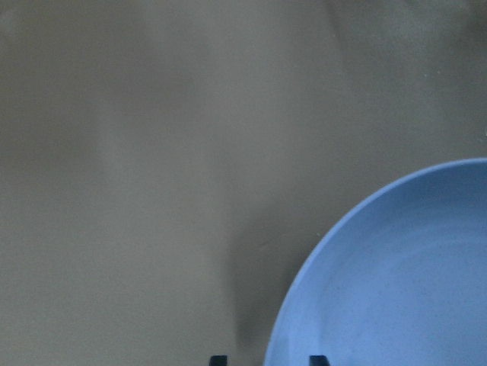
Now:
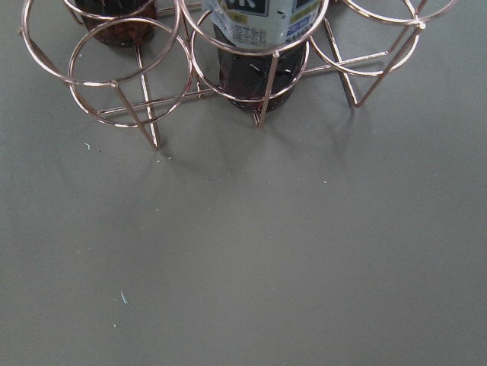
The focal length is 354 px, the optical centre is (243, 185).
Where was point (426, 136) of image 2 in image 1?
out of view
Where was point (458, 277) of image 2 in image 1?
out of view
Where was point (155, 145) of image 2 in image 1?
out of view
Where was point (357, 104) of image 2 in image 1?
out of view
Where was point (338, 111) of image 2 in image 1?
out of view
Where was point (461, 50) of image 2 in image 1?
out of view
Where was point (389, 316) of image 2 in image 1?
out of view
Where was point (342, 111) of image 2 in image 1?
out of view
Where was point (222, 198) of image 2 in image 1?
out of view
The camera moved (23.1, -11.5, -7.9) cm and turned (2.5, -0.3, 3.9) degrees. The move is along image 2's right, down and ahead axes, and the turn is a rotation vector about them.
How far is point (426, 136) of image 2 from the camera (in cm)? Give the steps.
Match in image 1: out of view, so can't triangulate
Depth by eye ≈ 31.4 cm
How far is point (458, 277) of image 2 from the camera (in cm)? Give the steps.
Match in image 1: out of view, so can't triangulate
Depth by eye ≈ 28.7 cm
